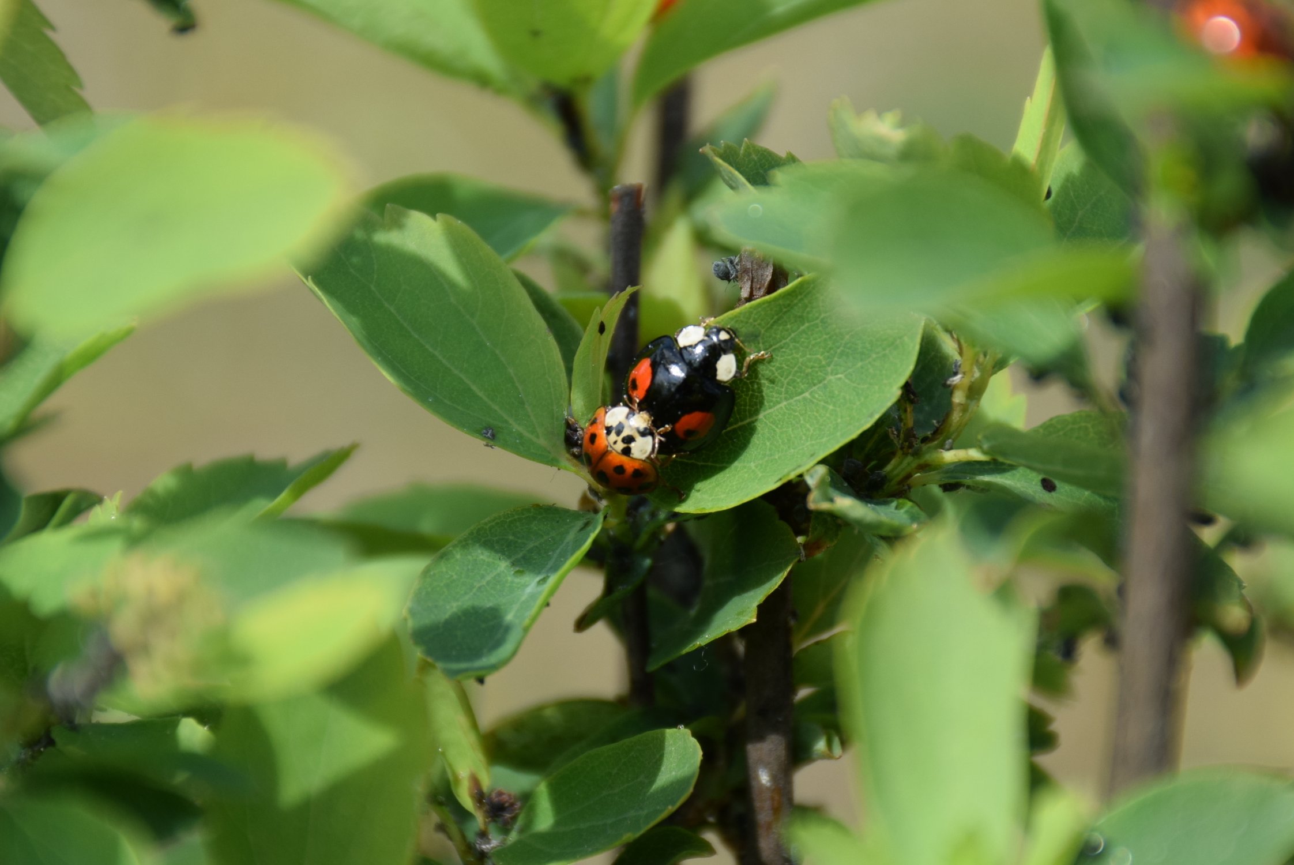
- How long is the mating ladybug pair at (665, 407) at its longest point? Tell me briefly.
- Around 1.1 cm, longest side.
- What's the distance from my viewpoint to the green leaf at (449, 329)? Tell me briefly.
- 9.3 cm.
